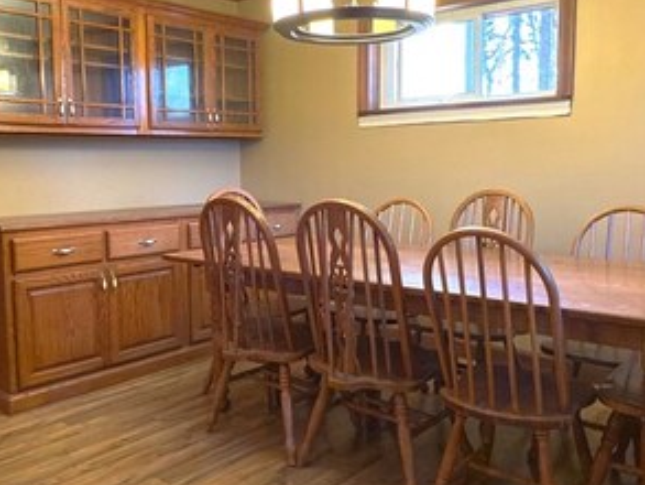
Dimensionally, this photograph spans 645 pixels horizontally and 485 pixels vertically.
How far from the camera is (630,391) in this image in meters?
2.03

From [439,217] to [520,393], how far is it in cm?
188

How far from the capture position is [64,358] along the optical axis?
3164 mm

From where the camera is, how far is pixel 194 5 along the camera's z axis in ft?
14.5

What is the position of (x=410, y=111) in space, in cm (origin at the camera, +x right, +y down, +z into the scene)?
(51, -77, 388)

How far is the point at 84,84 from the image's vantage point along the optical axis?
11.5 ft

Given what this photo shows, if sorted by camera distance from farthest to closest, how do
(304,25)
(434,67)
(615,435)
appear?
(434,67) → (304,25) → (615,435)

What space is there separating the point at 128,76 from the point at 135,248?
3.39ft

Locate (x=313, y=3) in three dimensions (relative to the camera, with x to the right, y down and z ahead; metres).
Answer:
(-0.03, -0.82, 2.25)

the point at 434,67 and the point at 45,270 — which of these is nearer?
the point at 45,270

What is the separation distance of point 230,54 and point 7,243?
2065 millimetres

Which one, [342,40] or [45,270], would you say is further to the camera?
[45,270]

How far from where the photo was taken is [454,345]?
2.12 m

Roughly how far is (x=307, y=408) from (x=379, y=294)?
108 centimetres

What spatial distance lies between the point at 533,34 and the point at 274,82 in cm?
177

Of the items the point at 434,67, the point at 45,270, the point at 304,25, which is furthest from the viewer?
the point at 434,67

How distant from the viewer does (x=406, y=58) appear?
157 inches

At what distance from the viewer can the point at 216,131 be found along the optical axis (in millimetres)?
4263

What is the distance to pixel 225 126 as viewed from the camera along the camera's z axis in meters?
4.32

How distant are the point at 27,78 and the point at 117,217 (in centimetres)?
83

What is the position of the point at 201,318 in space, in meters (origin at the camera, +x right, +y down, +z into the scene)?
(-0.71, 0.44, 3.83)

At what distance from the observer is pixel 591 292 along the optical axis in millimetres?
2117

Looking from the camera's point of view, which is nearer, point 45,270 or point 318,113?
point 45,270
